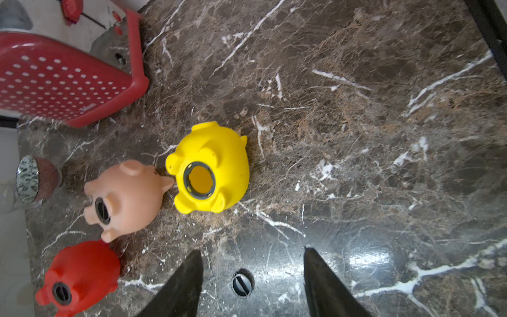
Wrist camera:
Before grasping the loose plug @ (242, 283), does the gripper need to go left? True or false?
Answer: True.
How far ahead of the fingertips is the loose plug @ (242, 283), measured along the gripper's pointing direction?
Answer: 0.115m.
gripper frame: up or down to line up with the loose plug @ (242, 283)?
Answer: Down.
